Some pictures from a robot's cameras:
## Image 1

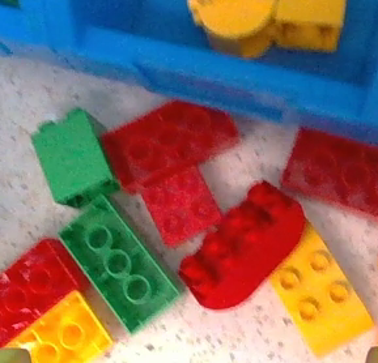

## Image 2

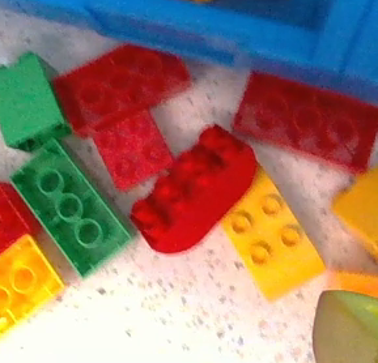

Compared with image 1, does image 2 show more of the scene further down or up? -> Down.
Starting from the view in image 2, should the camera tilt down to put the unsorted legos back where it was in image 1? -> No.
